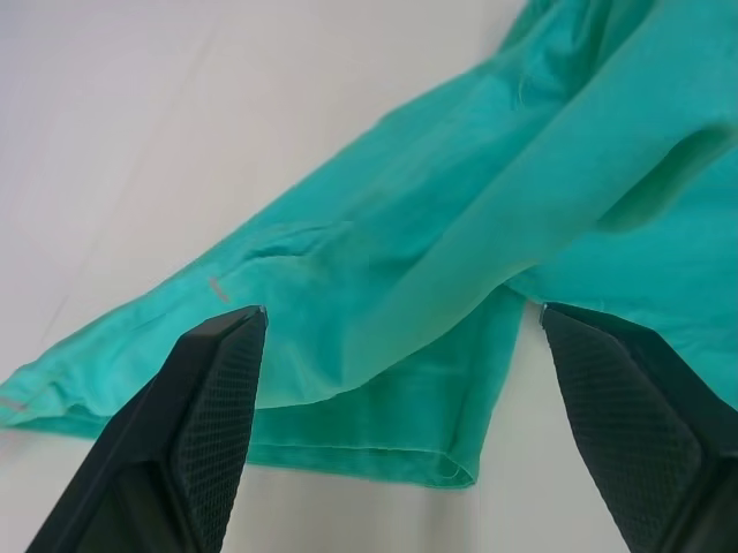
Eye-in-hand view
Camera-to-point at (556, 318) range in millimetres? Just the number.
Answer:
98
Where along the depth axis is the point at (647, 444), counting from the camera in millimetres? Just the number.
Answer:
67
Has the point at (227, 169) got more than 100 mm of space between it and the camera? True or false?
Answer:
true
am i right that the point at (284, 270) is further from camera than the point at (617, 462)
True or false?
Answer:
true
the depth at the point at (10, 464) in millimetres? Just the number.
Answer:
195
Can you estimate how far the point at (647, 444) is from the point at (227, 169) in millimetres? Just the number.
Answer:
251
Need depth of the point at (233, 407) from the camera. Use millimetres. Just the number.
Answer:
80
